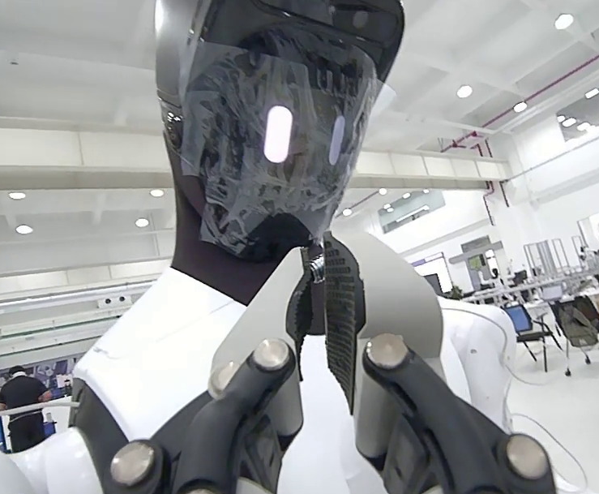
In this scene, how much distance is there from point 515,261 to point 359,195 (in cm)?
261.3

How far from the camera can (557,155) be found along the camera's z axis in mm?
5490

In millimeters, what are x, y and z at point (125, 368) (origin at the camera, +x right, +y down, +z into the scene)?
(-111, 77, 256)

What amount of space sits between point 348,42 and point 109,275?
654.1 centimetres

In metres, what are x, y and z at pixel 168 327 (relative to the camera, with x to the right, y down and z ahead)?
(-0.093, 0.057, 0.281)

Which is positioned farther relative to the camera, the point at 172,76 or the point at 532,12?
the point at 532,12

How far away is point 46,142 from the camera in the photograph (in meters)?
4.348

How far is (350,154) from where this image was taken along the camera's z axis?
0.300m

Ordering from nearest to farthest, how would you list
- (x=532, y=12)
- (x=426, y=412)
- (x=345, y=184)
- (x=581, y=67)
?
(x=426, y=412) < (x=345, y=184) < (x=532, y=12) < (x=581, y=67)

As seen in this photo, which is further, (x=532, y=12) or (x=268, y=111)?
(x=532, y=12)

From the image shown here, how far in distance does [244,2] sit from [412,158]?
614.1 cm

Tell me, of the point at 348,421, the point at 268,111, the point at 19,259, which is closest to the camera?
the point at 348,421

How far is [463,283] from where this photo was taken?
18.413ft

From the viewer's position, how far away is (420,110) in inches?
217.25

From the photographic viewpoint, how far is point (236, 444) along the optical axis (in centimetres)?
7.1

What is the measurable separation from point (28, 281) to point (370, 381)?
6.913 metres

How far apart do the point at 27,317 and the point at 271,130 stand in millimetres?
6647

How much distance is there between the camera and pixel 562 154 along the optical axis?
17.845 feet

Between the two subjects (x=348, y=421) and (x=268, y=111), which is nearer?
(x=348, y=421)

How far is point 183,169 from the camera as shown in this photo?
29.6cm

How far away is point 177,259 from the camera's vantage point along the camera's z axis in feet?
1.107

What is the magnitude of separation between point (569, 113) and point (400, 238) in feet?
10.680

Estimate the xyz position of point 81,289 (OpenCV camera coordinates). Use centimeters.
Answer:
(-306.7, 61.9, 578.3)
